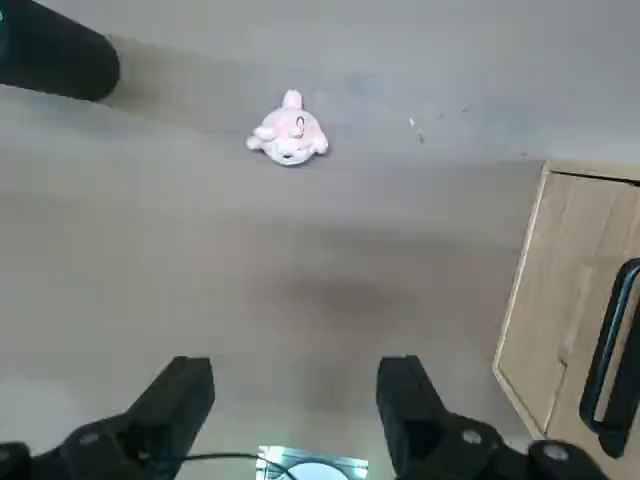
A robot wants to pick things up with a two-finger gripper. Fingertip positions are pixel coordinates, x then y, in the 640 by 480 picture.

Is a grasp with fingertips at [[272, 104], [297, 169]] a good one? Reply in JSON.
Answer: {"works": true}

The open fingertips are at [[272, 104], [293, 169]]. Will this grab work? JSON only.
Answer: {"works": true}

